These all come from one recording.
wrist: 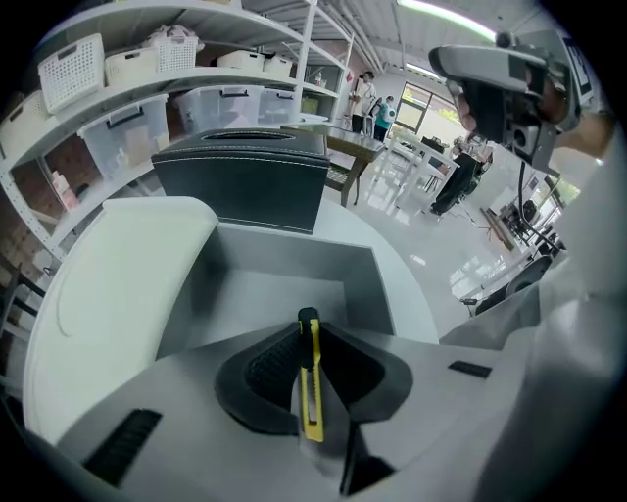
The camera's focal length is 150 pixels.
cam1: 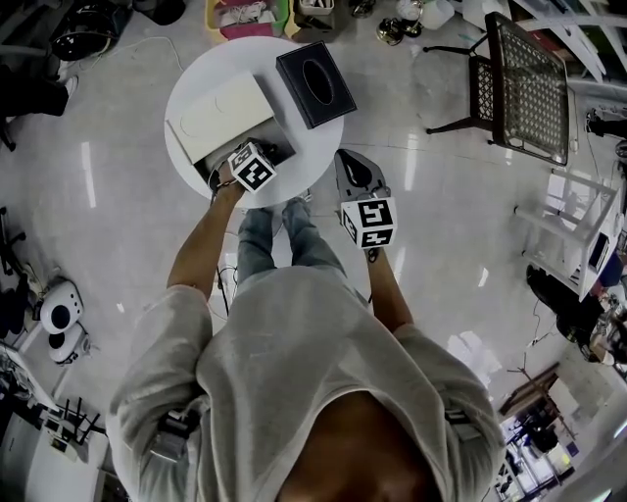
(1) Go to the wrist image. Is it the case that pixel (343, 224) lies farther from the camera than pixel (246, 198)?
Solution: Yes.
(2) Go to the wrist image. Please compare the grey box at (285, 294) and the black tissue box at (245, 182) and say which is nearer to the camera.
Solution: black tissue box
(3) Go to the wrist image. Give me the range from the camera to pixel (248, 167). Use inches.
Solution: 4.7
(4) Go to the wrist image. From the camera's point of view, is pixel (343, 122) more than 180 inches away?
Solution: No.
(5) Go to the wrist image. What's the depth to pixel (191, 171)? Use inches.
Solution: 4.7
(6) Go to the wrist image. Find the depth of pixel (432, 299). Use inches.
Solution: 40.2
